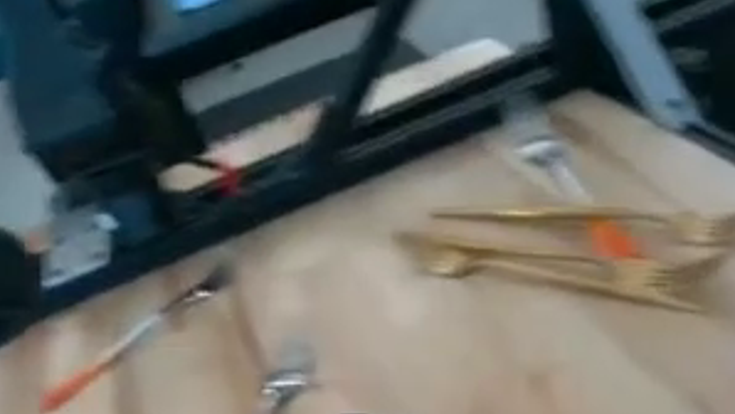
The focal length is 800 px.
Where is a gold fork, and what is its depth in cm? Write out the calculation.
Position in the image: (649, 282)
Edge pixels: (416, 260), (699, 282)
Apparent size = √((699 - 416)² + (282 - 260)²) = 284 px
Real size ≈ 16.3 cm
Depth = focal length × real size / apparent size = 800 × 16.3 / 284 = 45.9 cm
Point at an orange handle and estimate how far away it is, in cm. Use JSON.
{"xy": [72, 388], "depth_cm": 52.2}
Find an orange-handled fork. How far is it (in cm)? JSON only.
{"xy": [287, 380], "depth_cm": 45.8}
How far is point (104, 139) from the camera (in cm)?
54.9
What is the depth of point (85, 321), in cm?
58.8
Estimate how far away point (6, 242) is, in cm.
21.9
